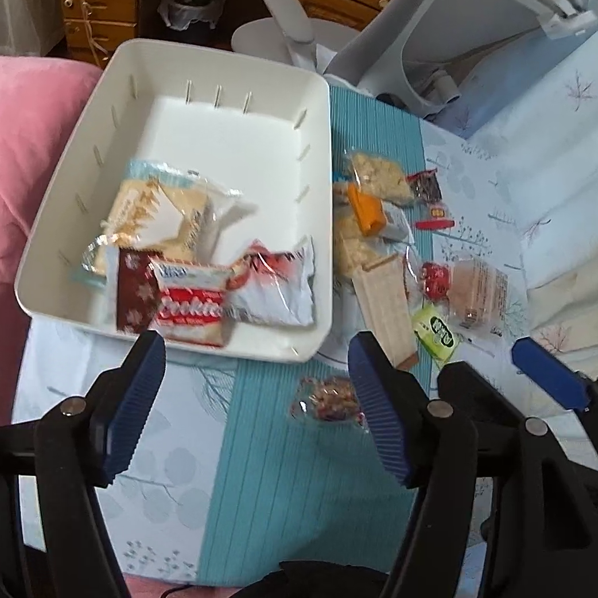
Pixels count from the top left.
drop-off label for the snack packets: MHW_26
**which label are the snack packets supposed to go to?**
MHW_26

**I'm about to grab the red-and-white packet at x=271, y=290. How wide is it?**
71 mm

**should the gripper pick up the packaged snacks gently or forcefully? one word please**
gently

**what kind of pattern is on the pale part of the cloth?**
leaves and branches

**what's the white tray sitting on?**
a cloth-covered surface with a teal stripe

